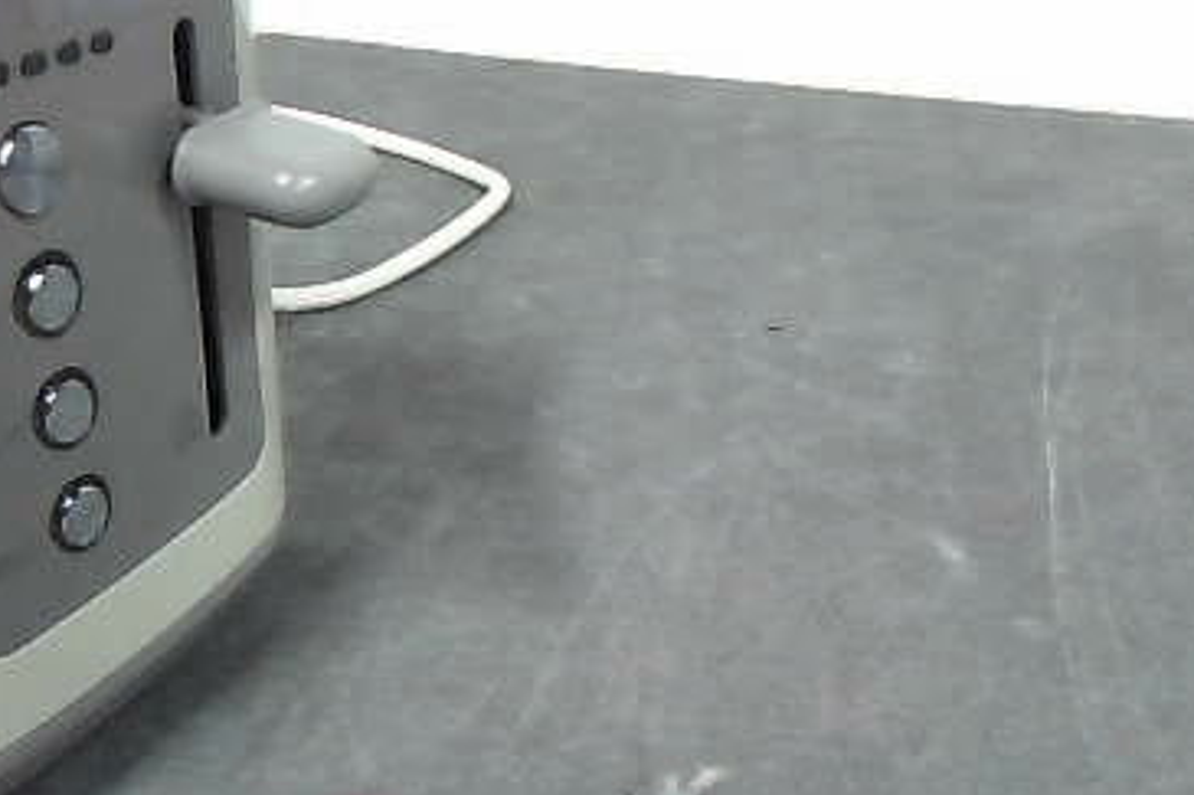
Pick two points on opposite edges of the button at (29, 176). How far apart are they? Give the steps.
Physical span ≈ 1.4 cm
Edge pixels: (29, 122), (29, 217)
Span in pixels = 217 − 122 = 95 px
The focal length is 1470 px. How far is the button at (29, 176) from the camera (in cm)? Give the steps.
Distance = focal length × physical span / span in pixels = 1470 × 1.4 / 95 = 21.7 cm
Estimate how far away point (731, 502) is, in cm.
40.4
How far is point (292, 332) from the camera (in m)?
0.463
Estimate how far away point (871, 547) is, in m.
0.392
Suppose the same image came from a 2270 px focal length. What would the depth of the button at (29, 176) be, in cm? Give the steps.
Distance = focal length × physical span / span in pixels = 2270 × 1.4 / 95 = 33.5 cm
